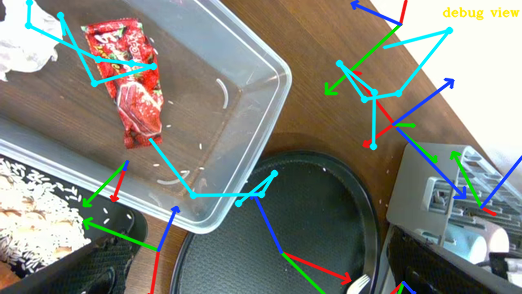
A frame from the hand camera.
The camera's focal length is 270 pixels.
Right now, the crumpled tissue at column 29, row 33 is 0.285 m from the gripper tips.
